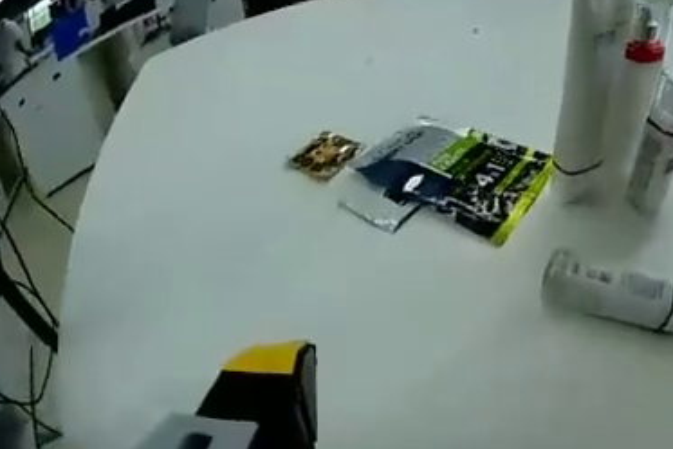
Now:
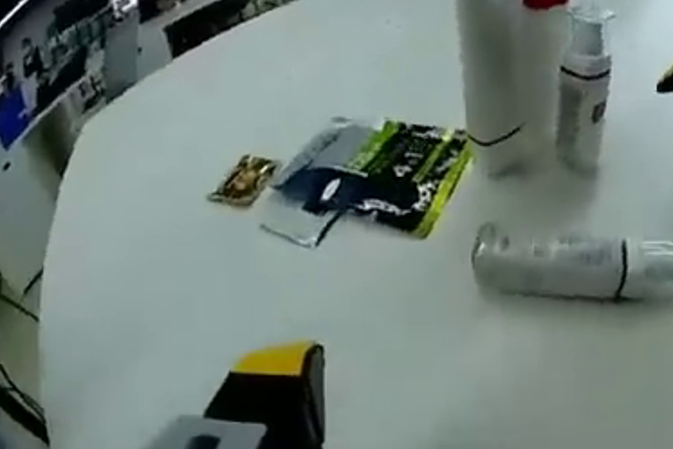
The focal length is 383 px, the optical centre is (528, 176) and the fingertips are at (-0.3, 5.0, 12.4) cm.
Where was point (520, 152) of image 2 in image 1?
[594, 184]
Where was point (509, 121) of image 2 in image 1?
[592, 157]
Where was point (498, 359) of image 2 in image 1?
[551, 367]
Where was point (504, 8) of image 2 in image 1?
[609, 58]
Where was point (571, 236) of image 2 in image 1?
[633, 271]
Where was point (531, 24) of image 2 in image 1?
[628, 74]
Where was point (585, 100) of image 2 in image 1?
[663, 152]
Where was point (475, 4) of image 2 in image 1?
[586, 52]
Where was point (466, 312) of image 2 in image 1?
[528, 322]
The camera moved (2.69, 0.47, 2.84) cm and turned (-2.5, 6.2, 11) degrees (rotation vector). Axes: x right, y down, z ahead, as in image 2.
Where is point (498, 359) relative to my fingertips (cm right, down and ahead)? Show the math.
In image 1: (551, 367)
Lens distortion: too large to triangulate
Estimated depth ≈ 18.4 cm
Right of the camera ≈ -1.6 cm
Down from the camera ≈ 9.6 cm
From the fingertips = (right, down, depth) - fingertips = (-1.6, 9.6, 18.4) - (-0.3, 5.0, 12.4) = (-1.3, 4.6, 6.0) cm
If I closed now, would that point be between the fingertips? no
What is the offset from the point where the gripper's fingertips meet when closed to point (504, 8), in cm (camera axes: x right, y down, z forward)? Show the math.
In image 1: (609, 58)
Lens distortion: too large to triangulate
Estimated depth ≈ 21.9 cm
Right of the camera ≈ -1.5 cm
Down from the camera ≈ -10.4 cm
From the fingertips = (right, down, depth) - fingertips = (-1.5, -10.4, 21.9) - (-0.3, 5.0, 12.4) = (-1.2, -15.4, 9.5) cm
If I closed now, would that point be between the fingertips? no
